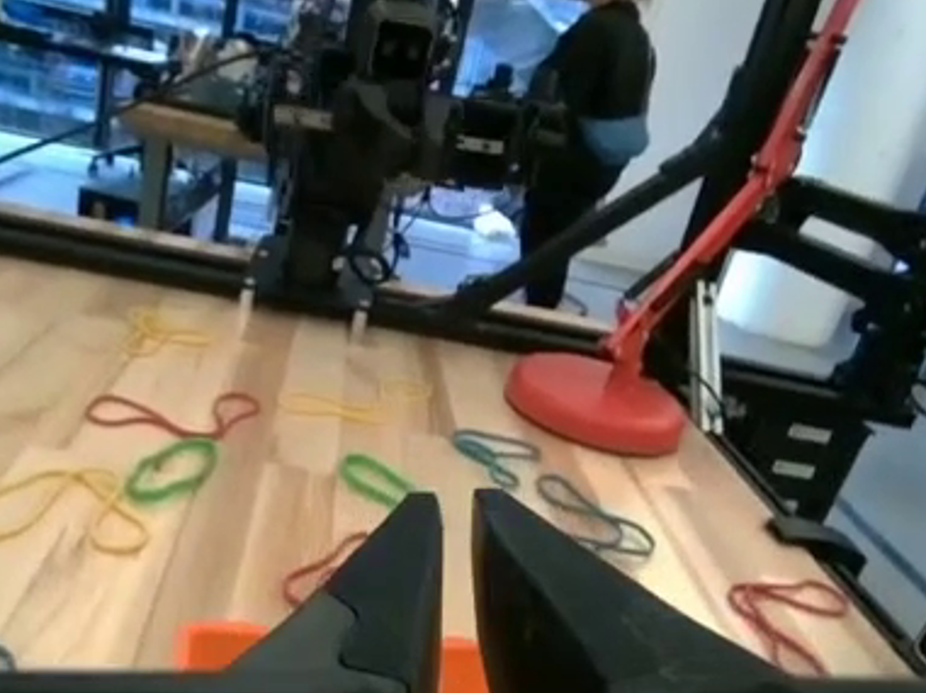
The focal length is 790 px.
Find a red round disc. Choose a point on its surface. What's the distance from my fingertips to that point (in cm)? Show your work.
Where the fingertips would meet: at (464, 528), depth ~ 11.0 cm
Red round disc: at (599, 407), depth ~ 62.5 cm
Ahead = object depth - fingertip depth = 62.5 - 11.0 = 51.5 cm
Right of the fingertips ~ 15.5 cm
Down from the fingertips ~ -0.6 cm
Straight-line distance = sqrt(ahead**2 + right**2 + down**2) = sqrt(51.5**2 + 15.5**2 + (-0.6)**2) = 53.8 cm
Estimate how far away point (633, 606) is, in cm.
7.2
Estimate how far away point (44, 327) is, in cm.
59.5
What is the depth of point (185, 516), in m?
0.414
